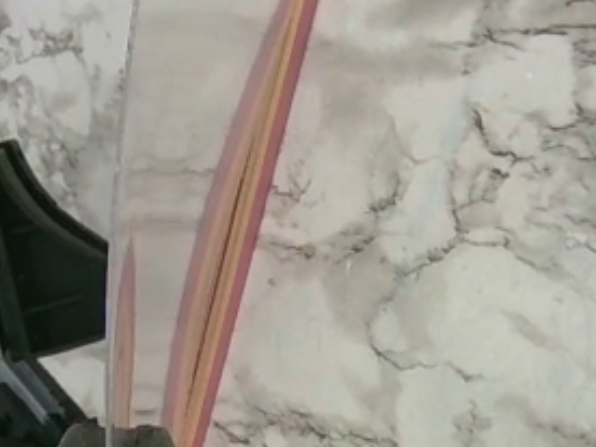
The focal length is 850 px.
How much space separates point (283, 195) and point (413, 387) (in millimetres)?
114

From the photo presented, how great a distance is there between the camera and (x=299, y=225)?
39.1 centimetres

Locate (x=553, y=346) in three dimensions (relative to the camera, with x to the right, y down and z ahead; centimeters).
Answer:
(8.2, 4.1, 28.9)

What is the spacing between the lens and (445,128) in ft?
1.087

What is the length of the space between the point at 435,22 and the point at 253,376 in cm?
17.7

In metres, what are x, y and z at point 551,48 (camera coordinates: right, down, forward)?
(0.081, -0.056, 0.301)

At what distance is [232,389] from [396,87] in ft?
0.548

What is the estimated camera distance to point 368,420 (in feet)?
1.141

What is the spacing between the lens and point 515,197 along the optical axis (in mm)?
306

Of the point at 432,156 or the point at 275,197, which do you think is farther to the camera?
the point at 275,197

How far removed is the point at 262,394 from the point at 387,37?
0.552 feet

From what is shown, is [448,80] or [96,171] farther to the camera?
[96,171]

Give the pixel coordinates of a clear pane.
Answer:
[208,24]

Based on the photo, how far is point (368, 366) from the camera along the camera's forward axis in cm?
35.0

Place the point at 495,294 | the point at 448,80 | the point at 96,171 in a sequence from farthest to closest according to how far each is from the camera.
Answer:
the point at 96,171, the point at 448,80, the point at 495,294

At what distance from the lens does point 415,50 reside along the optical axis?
0.346 meters

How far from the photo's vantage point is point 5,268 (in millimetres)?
380

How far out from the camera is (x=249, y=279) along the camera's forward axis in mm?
416
